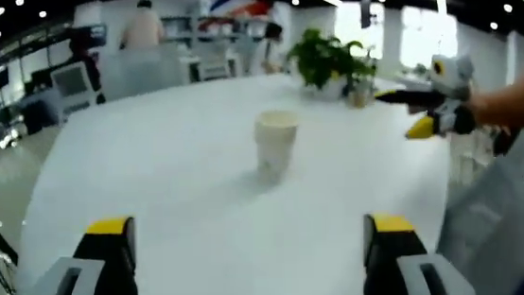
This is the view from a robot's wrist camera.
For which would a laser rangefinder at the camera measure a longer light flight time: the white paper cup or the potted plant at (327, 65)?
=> the potted plant
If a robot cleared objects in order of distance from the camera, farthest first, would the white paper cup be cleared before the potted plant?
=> no
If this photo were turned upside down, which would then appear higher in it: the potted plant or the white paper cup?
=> the white paper cup
